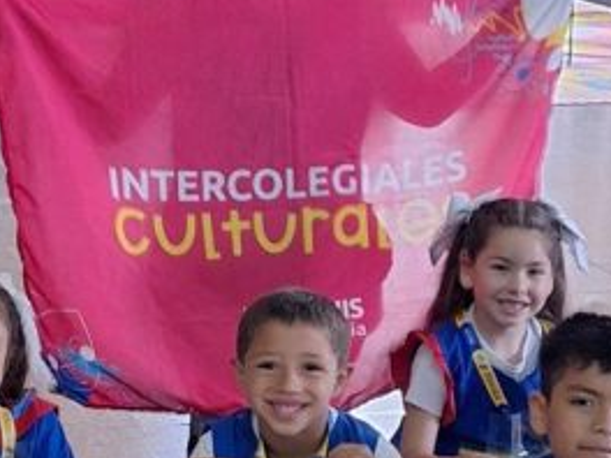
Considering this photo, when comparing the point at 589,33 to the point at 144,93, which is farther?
the point at 589,33

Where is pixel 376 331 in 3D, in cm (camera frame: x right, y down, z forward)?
(14, 21, 337)

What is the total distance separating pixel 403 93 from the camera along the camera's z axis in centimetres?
339

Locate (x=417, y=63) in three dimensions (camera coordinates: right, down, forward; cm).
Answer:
(23, -34, 341)

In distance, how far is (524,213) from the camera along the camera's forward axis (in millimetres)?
2884

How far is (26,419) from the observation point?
2585 millimetres

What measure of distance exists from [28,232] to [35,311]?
6.2 inches

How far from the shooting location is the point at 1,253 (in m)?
5.00

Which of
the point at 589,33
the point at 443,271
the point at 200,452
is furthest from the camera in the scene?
the point at 589,33

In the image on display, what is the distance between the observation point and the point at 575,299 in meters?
4.68

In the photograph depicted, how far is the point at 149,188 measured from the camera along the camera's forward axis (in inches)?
129

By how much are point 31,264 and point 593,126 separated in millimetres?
4644

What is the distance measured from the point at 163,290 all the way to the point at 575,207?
2840 millimetres

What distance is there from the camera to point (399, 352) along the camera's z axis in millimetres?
3081

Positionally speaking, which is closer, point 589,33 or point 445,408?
point 445,408

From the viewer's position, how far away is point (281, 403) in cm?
244

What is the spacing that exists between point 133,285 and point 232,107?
1.34ft

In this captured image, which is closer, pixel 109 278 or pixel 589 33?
pixel 109 278

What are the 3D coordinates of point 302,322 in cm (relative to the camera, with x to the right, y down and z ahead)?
(-1, 14, 246)

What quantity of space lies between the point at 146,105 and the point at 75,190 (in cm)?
22

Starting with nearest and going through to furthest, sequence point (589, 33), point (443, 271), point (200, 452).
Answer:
point (200, 452), point (443, 271), point (589, 33)

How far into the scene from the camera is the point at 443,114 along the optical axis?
3.42 meters

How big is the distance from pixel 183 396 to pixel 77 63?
0.70m
